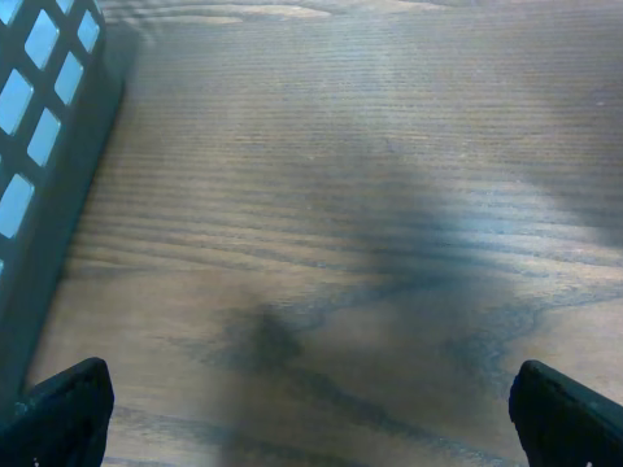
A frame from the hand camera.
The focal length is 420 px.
**how far is it the surface at (499, 148) to the surface at (400, 179)
Answer in centimetres. Round it.**
5 cm

**Distance from the surface at (338, 334) to the surface at (144, 372), in centimetres? Round it.**
9 cm

**Tell me the distance from the viewpoint to the surface at (580, 251). Answer in centimetres. Round it.**
18 cm

**How far is the surface at (338, 334) from where the picture was taken, in centimetres? Round it.**
18 cm

